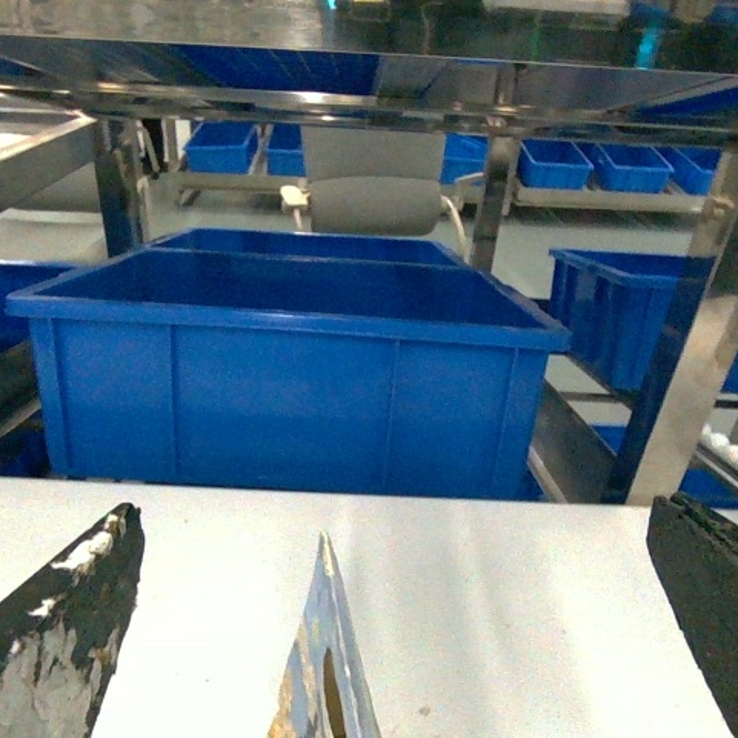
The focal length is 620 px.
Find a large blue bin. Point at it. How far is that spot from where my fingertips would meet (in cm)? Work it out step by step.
Where the fingertips would meet: at (403, 520), depth: about 10.0 cm
Large blue bin: at (197, 368), depth: about 52.0 cm
Ahead = object depth - fingertip depth = 52.0 - 10.0 = 42.0 cm
Right of the fingertips: about -13.6 cm
Down from the fingertips: about -3.2 cm
Total distance = sqrt(ahead^2 + right^2 + down^2) = sqrt(42.0^2 + (-13.6)^2 + (-3.2)^2) = 44.3 cm
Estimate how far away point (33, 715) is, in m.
0.071
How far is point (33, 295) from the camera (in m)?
0.504
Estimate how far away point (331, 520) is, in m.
0.467
